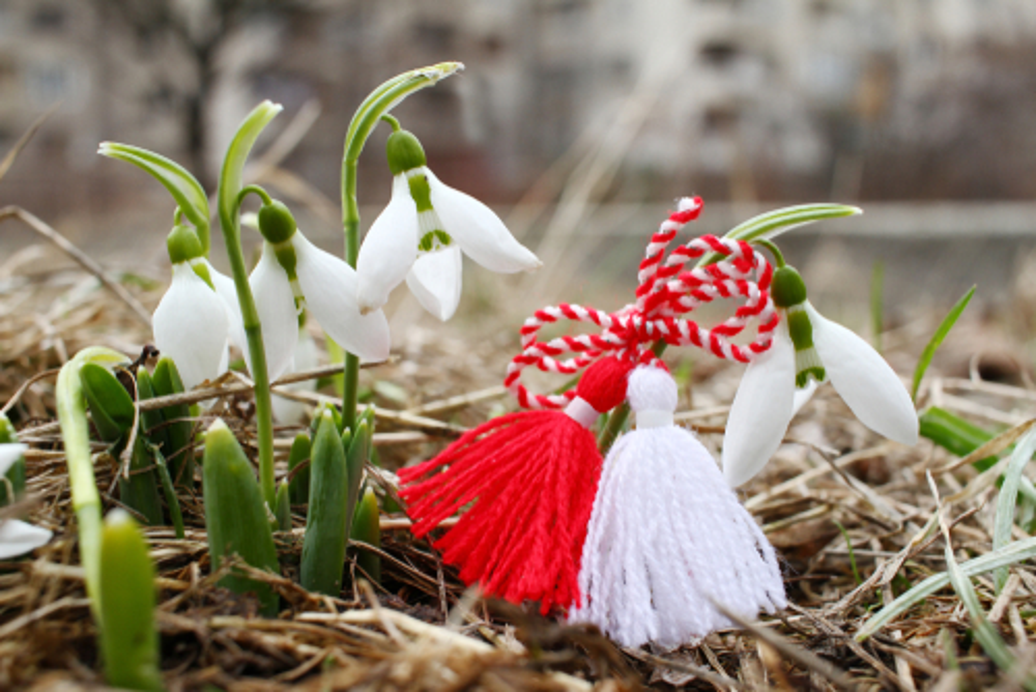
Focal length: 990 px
est. length of the red tassel located at column 519, row 496 (m) ... 0.038
the white tassel located at column 670, row 535 long side (m) ... 0.038
viewer distance to the green flower stem located at column 245, row 289 (m) ... 0.133
